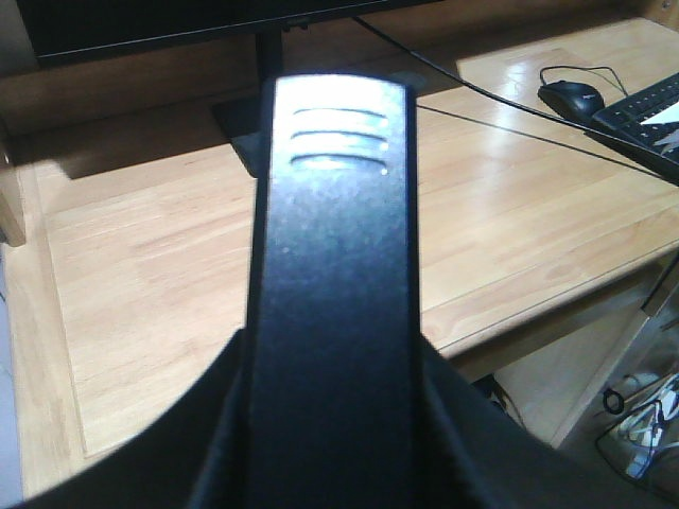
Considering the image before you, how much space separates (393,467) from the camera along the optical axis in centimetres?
8.2

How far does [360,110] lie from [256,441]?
0.07 meters

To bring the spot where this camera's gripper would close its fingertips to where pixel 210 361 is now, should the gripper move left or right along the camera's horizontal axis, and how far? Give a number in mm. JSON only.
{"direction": "left", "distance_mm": 98}

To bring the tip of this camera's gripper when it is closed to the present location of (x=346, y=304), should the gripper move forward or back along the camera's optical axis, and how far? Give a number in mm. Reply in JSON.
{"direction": "back", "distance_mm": 26}

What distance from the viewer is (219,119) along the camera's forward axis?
732mm

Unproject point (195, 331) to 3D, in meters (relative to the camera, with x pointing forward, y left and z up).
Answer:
(0.467, 0.116, -0.090)

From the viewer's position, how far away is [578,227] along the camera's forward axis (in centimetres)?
58.2

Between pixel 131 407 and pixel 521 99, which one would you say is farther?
pixel 521 99

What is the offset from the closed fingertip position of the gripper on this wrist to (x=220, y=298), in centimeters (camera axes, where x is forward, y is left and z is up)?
(37.6, 10.1, -3.5)

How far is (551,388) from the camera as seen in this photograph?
1.05 m

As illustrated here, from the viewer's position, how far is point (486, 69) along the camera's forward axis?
34.28 inches

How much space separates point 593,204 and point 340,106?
0.59 metres

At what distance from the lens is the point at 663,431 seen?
3.603ft

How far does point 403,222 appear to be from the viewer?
0.326 ft

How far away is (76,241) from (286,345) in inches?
20.80

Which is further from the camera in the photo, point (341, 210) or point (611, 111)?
point (611, 111)

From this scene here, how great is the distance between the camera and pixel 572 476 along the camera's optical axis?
71 millimetres

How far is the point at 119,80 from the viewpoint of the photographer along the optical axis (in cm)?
71.7

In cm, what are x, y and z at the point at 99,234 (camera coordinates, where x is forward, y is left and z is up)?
(56.1, 24.2, -0.5)

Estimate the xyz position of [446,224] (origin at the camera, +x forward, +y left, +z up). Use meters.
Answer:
(0.582, -0.133, 0.007)

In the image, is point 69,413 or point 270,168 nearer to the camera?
point 270,168

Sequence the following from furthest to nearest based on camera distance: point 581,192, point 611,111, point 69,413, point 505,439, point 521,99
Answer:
point 521,99, point 611,111, point 581,192, point 69,413, point 505,439

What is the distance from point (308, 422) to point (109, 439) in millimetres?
368

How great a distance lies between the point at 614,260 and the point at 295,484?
55.8cm

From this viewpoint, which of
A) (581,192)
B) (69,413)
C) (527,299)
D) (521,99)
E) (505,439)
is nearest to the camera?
(505,439)

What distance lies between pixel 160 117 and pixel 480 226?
1.517 ft

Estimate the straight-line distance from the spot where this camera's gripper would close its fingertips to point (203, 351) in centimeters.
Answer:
35.5
